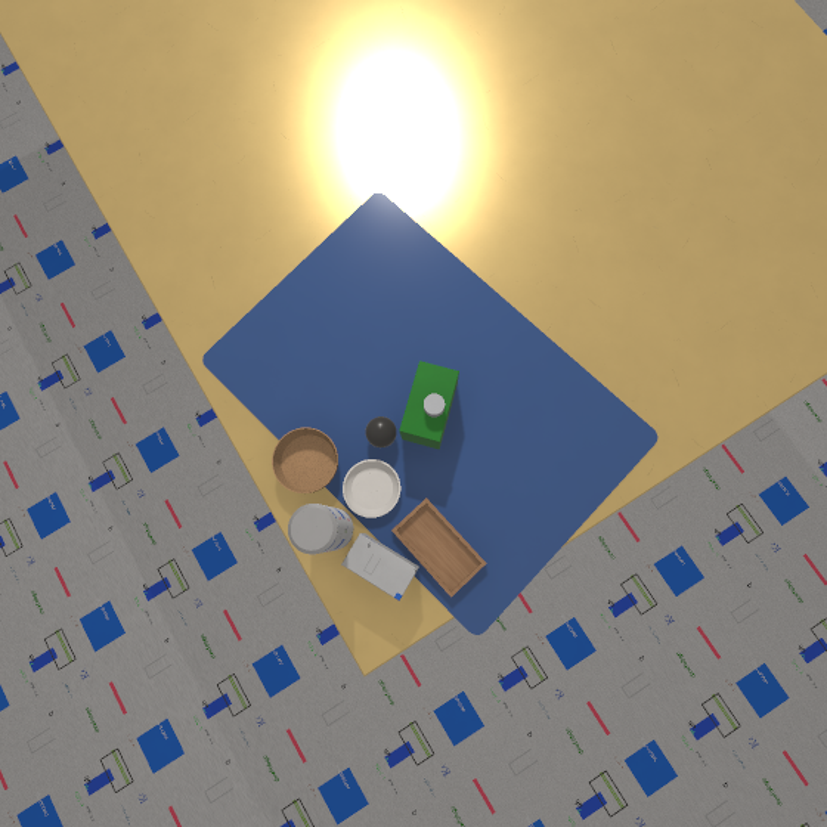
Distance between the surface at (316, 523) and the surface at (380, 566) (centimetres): 11.1 centimeters
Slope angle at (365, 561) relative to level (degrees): 0°
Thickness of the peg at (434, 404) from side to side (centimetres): 2.5 centimeters
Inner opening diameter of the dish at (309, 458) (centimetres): 8.0 centimeters
